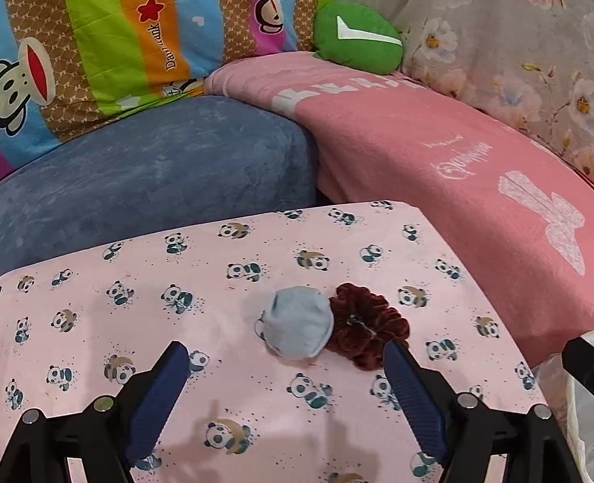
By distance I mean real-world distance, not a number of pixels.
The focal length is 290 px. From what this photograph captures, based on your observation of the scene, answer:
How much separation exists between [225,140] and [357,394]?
1.657 feet

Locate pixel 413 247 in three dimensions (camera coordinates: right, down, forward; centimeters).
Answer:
(14.7, 0.6, 34.7)

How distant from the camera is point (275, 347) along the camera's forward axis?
21.6 cm

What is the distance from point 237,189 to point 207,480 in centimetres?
48.6

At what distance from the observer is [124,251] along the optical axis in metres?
0.304

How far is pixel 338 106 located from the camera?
564 mm

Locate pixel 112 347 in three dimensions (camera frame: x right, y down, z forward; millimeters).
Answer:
(-174, 97, 220)

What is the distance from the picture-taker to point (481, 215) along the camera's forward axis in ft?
1.225

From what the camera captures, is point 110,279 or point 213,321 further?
point 110,279

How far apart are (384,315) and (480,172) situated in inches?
14.36

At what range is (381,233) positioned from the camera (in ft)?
1.178

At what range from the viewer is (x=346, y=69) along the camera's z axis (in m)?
0.828

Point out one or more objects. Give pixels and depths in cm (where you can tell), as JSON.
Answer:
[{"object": "blue cushion", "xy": [148, 176], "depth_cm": 43.9}, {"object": "crumpled light blue wad", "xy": [296, 322], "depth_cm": 20.0}, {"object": "pink panda-print table", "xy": [233, 452], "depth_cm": 17.2}, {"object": "green plush", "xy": [358, 39], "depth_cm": 85.8}, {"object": "pink blanket", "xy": [492, 200], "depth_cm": 37.5}, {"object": "striped monkey-print quilt", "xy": [67, 39]}]

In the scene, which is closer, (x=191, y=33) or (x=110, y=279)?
(x=110, y=279)

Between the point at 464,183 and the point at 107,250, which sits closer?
the point at 107,250

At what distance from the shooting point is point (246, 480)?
0.157 meters

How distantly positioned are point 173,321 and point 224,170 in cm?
33.5

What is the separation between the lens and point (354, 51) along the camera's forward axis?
88.2cm
